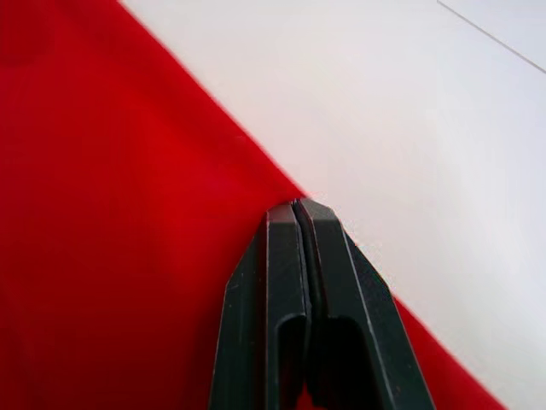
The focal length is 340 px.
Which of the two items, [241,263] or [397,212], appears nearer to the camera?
[241,263]

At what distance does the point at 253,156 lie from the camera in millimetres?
104

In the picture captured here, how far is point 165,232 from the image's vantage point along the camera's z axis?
89 mm

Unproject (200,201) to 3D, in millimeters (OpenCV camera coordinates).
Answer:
(-21, 0, 96)

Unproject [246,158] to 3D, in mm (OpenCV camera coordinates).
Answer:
(-8, -14, 103)

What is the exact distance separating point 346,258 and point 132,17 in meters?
0.119

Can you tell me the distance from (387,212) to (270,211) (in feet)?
0.167

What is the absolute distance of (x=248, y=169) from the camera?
102 millimetres

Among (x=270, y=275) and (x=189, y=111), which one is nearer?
(x=270, y=275)

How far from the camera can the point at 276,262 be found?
6.3 centimetres

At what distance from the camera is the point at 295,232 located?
70 millimetres

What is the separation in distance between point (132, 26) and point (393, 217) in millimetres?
114

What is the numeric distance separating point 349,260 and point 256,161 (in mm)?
50

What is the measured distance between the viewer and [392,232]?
0.365ft

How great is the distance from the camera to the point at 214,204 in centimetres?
9.7

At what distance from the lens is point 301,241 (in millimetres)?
70

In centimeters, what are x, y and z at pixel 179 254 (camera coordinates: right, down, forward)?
(-2.5, 1.4, 8.8)

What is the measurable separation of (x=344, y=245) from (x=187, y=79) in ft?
0.265

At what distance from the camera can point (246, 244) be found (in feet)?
0.313
